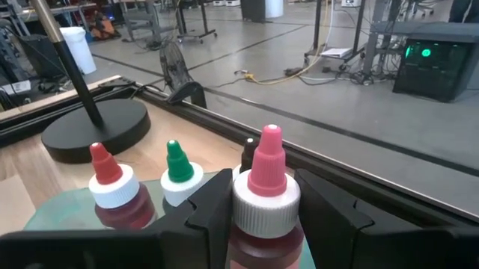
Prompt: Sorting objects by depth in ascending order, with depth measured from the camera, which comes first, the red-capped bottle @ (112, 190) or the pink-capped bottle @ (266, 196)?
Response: The pink-capped bottle.

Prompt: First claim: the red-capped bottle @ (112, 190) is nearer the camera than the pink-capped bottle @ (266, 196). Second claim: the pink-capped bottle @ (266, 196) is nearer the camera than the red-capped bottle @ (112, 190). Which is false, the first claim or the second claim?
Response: The first claim.

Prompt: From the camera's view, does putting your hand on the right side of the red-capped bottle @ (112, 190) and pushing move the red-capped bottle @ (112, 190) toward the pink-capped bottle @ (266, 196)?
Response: No.

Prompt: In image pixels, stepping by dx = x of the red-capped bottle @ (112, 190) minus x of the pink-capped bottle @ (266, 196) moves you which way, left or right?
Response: Left.

